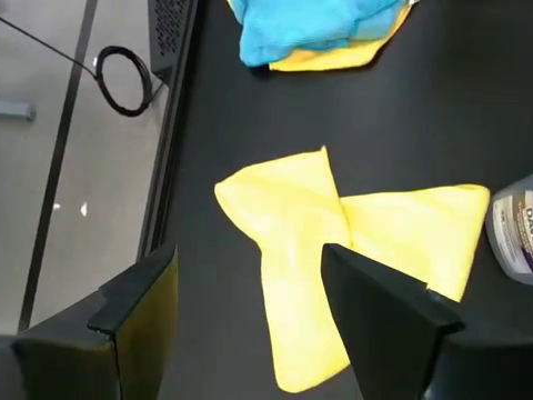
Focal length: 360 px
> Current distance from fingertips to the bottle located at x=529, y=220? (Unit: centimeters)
27.0 cm
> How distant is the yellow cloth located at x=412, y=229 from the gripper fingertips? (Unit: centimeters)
31.3 cm
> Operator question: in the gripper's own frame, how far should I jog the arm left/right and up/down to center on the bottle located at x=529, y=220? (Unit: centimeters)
right: 22.0 cm; down: 4.7 cm
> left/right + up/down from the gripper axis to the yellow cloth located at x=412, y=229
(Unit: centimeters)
right: 18.4 cm; down: 9.2 cm
